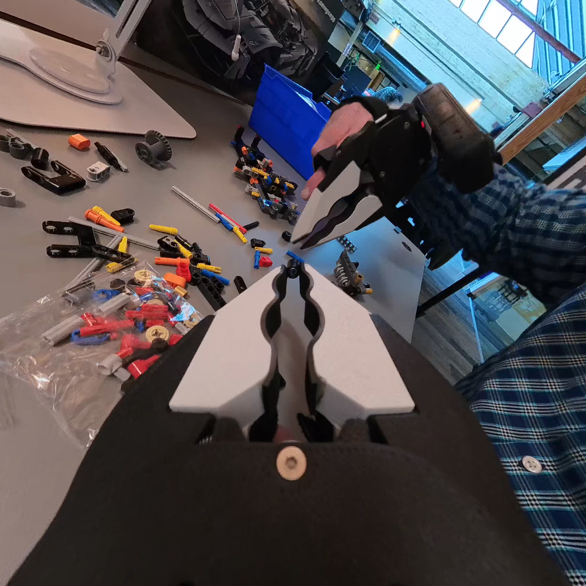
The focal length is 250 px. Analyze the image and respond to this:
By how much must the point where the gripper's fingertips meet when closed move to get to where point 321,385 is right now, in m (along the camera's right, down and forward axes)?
(0.008, 0.041, -0.083)

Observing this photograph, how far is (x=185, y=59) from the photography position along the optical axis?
48.2cm

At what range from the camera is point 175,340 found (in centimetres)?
15.2

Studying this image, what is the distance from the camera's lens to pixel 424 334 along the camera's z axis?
2177 mm

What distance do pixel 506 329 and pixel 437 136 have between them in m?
4.855

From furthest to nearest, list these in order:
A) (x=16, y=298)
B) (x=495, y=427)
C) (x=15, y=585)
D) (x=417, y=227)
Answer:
(x=417, y=227) > (x=495, y=427) > (x=16, y=298) > (x=15, y=585)

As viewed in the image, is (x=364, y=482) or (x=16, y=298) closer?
(x=364, y=482)

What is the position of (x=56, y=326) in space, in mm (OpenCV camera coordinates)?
(-119, 17, 124)

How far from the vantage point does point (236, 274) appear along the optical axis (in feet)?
0.743

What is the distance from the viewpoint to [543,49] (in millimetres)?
4232

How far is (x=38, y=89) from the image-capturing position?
8.77 inches

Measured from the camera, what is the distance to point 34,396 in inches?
4.26

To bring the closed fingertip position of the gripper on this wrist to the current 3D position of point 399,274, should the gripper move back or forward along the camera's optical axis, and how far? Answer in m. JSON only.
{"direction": "forward", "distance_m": 0.322}

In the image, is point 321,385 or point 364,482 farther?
point 321,385

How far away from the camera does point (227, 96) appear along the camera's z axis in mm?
555

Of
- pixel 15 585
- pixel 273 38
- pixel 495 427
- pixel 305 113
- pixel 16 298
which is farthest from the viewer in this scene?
pixel 273 38

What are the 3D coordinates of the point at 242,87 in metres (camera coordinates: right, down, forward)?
(-0.118, -0.480, 0.575)

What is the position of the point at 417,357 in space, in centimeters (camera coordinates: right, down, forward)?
(3.9, 2.0, 7.7)

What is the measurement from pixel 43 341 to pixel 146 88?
1.290 ft

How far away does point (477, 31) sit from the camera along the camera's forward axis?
4618mm

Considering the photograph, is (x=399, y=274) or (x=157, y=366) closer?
(x=157, y=366)

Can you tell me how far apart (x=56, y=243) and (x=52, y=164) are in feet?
0.250

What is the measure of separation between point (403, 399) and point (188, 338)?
6.9cm

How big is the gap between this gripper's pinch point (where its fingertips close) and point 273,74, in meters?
0.499

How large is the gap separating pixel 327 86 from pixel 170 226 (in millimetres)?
2620

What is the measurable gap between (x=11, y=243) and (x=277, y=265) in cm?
19.3

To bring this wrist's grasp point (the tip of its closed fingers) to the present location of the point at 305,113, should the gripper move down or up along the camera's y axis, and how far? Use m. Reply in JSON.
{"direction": "up", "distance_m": 0.310}
